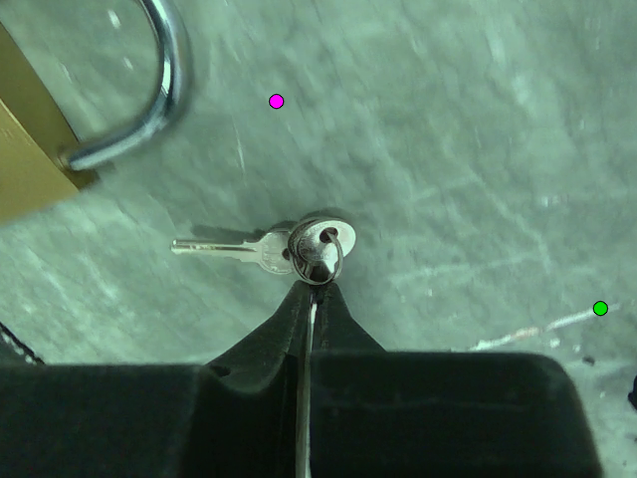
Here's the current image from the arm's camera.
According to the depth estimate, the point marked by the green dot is 5.7 inches from the camera.
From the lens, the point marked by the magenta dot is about 4.8 inches away.
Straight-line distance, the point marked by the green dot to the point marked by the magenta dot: 5.1 inches.
